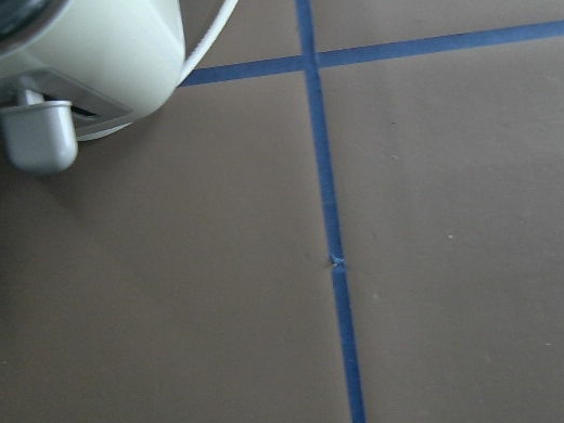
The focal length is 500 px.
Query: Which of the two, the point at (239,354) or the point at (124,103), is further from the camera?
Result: the point at (239,354)
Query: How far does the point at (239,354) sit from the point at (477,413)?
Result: 16.7 centimeters
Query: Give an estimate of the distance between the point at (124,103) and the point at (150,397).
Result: 20.2 centimeters
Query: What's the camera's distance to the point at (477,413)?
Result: 34.3 centimeters
